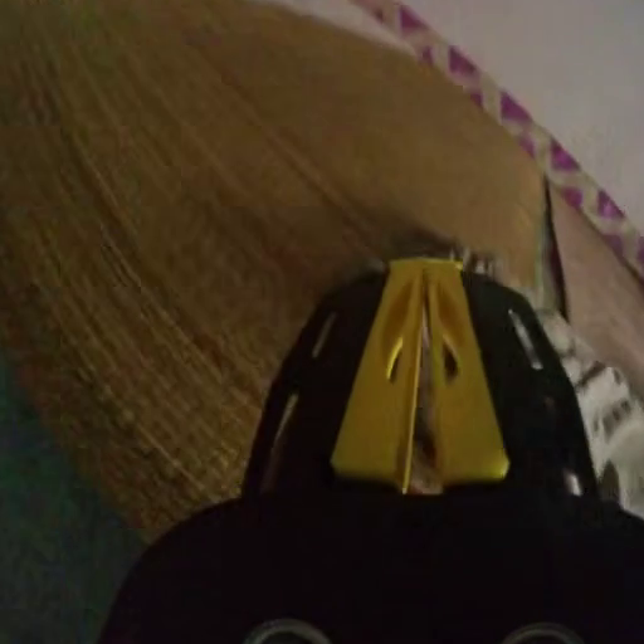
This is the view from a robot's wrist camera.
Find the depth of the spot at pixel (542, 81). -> around 1.27 metres
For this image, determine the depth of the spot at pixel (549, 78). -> around 1.24 metres
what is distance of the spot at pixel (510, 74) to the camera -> around 1.33 metres
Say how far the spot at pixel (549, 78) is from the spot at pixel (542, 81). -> around 0.04 metres
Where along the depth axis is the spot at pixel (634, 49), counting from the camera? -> around 0.91 metres
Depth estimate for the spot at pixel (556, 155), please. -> around 1.43 metres
